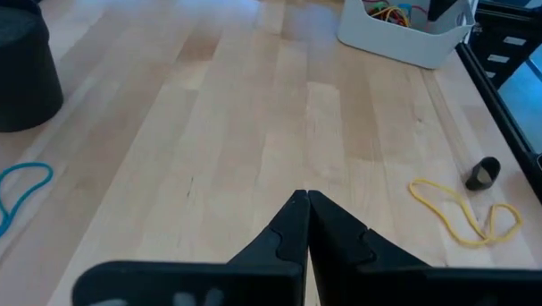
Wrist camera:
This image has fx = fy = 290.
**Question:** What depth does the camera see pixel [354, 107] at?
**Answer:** About 0.392 metres.

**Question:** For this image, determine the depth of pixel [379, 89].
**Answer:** About 0.427 metres.

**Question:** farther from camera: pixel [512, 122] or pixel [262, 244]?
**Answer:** Pixel [512, 122].

